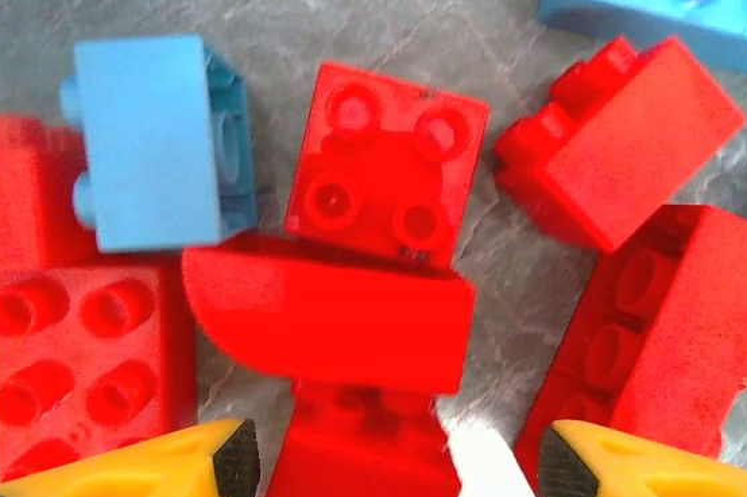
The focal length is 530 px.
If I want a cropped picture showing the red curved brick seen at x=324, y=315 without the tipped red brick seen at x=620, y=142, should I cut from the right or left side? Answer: Right
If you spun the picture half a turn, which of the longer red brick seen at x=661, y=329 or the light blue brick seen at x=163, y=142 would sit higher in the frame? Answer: The longer red brick
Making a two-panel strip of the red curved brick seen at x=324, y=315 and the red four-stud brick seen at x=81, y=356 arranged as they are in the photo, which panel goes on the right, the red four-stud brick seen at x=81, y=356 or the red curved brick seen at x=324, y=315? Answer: The red curved brick
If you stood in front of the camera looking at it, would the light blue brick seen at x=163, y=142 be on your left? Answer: No
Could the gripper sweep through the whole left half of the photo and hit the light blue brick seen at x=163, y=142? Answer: Yes
